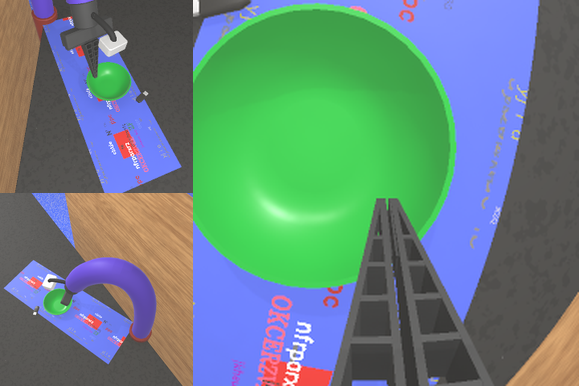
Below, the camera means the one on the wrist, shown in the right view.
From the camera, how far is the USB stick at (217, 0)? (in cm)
Around 14.2 cm.

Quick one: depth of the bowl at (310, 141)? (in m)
I'd estimate 0.167 m.

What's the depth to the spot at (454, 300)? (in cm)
20.0 cm from the camera.

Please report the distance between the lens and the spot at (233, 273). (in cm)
Its depth is about 17.2 cm.

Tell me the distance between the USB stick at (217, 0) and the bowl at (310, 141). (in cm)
9.8 cm or so.

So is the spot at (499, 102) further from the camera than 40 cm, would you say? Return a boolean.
False

